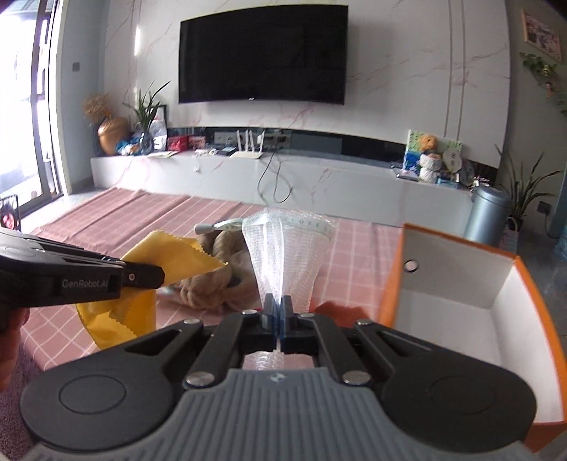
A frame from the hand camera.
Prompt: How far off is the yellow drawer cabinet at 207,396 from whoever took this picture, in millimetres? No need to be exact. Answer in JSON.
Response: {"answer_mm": null}

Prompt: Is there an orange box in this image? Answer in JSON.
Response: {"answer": true}

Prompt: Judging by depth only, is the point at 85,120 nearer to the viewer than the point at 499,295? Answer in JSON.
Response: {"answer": false}

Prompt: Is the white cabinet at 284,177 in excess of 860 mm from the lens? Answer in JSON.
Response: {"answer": true}

